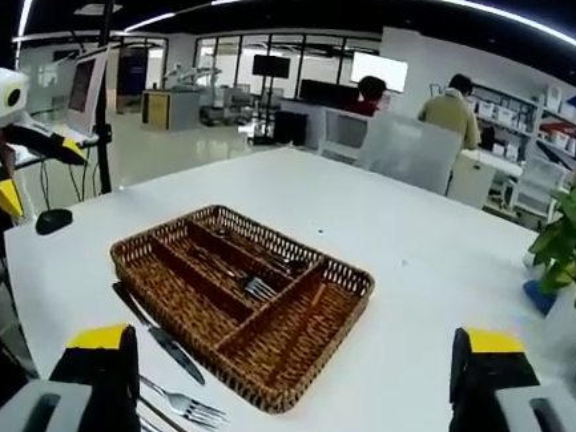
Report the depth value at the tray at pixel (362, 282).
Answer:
0.423 m
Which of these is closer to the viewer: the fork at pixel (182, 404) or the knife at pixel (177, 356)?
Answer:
The fork
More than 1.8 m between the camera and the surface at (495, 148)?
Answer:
Yep
